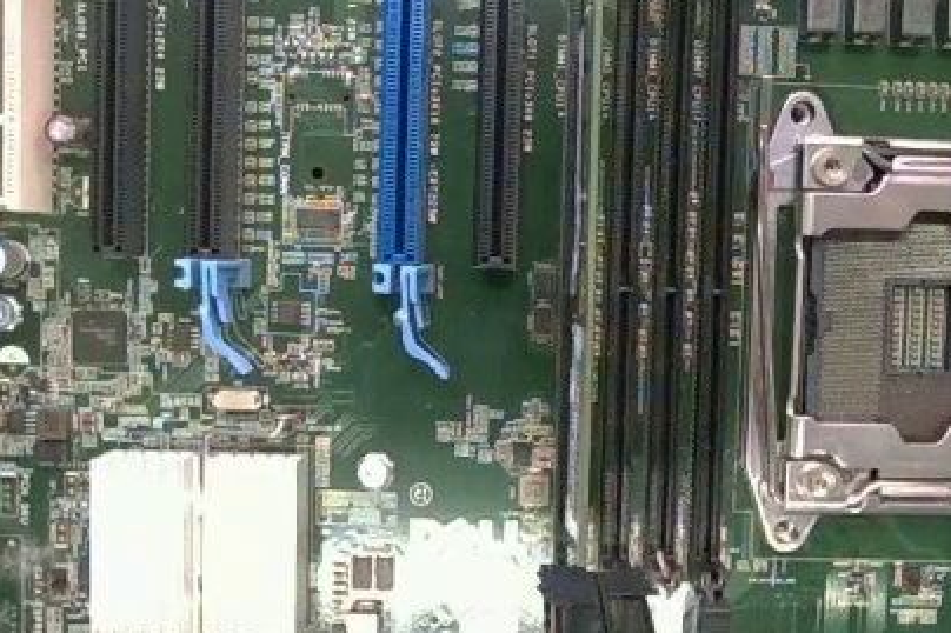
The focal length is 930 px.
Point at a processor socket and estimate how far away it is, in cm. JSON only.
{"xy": [923, 363], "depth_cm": 20.8}
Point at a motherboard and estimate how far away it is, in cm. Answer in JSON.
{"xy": [726, 168], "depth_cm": 20.5}
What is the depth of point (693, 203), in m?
0.21
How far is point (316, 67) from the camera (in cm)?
20.3
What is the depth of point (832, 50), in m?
0.21
